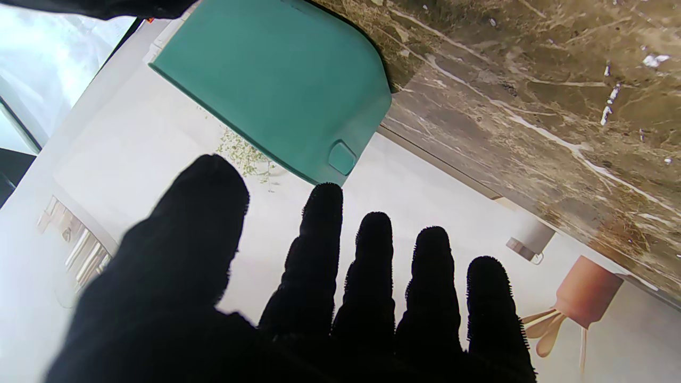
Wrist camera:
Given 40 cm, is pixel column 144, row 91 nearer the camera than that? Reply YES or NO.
NO
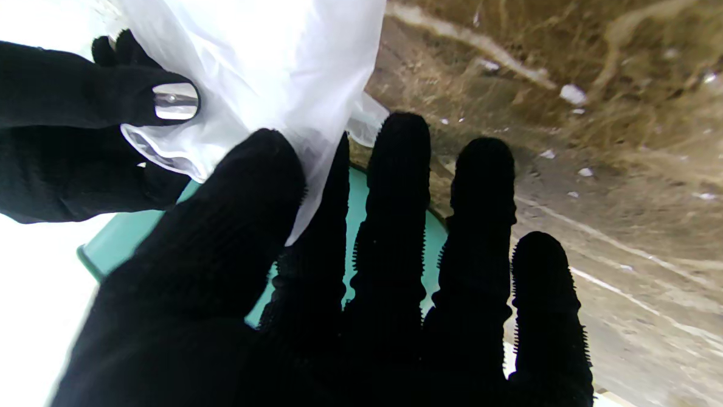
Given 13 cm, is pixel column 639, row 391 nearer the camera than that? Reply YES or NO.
NO
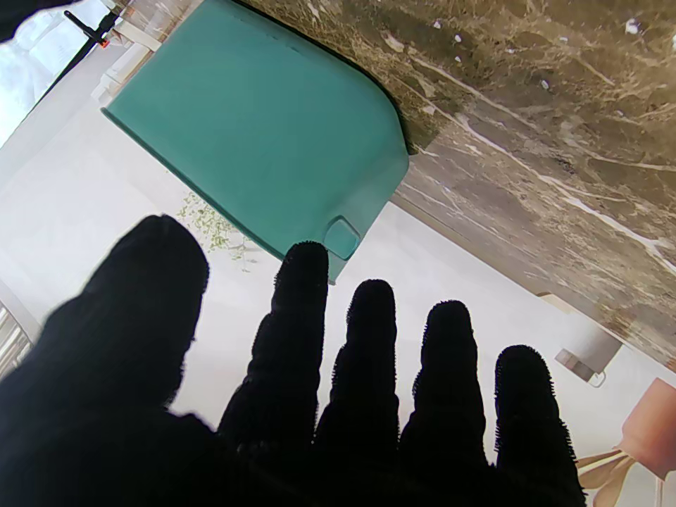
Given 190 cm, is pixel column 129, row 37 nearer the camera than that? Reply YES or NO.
YES
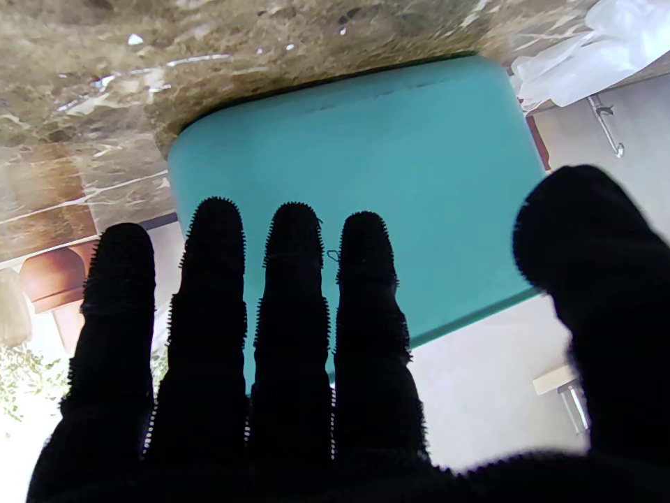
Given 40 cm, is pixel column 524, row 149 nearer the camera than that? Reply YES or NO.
YES
